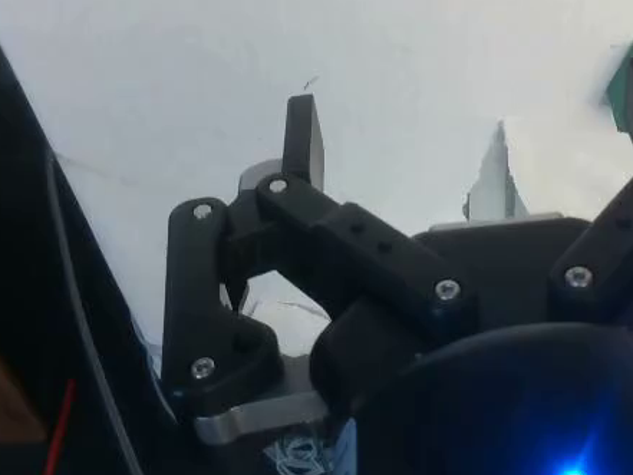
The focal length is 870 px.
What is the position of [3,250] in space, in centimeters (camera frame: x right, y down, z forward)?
(-49.7, 2.0, 141.9)

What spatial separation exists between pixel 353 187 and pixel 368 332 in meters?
0.614

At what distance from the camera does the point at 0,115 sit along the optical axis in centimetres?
160.0

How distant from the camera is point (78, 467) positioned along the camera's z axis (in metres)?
1.185

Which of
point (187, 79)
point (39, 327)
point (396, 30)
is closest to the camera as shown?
point (396, 30)

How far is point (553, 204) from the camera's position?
2.431 ft

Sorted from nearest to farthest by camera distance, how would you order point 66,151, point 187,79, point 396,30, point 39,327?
point 396,30 < point 187,79 < point 66,151 < point 39,327

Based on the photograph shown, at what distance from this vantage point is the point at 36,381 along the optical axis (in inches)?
50.20

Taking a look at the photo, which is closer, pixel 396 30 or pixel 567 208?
pixel 396 30

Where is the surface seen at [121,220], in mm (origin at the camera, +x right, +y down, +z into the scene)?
(-178, -16, 803)

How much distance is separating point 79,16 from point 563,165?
39.8cm

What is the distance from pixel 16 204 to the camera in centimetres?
147.8

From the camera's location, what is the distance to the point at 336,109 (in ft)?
2.256

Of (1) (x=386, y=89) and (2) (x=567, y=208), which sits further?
(2) (x=567, y=208)

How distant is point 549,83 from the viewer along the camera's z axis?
2.149 ft

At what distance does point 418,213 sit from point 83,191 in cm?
29.6

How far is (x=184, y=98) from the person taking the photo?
27.11 inches

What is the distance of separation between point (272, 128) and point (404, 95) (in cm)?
11.2

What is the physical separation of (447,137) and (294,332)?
0.313 m

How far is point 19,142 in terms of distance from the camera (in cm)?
156.2

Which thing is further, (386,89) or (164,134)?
(164,134)

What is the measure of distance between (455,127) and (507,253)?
21.95 inches

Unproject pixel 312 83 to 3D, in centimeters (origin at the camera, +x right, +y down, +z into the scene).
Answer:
(-0.3, -11.9, 66.9)
